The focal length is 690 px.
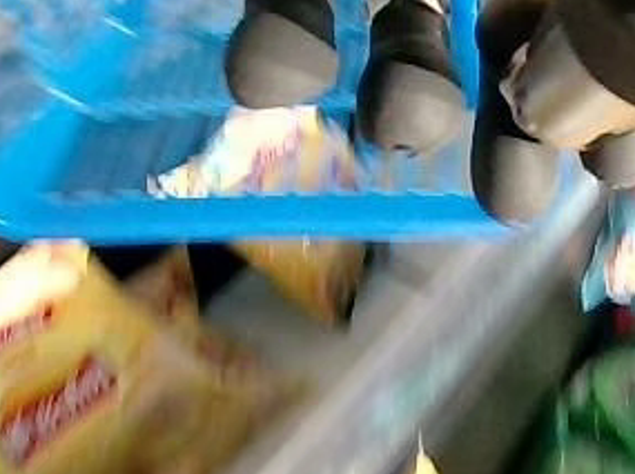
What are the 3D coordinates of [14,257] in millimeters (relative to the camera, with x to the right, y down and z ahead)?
(-246, 13, 620)

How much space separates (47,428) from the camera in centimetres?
54.8

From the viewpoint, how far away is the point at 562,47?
0.084 meters

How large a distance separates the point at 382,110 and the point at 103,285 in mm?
542

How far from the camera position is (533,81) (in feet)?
0.311

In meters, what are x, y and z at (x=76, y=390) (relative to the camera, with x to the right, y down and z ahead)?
(-0.176, 0.112, 0.567)

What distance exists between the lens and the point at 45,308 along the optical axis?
1.958 feet

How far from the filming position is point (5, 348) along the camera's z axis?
1.867 ft

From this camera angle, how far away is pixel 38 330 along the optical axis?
1.912 feet

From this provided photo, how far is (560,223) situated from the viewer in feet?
1.611

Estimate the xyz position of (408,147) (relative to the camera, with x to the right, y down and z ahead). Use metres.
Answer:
(0.016, -0.016, 0.119)

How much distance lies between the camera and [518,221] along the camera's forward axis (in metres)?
0.122

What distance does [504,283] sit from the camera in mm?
449
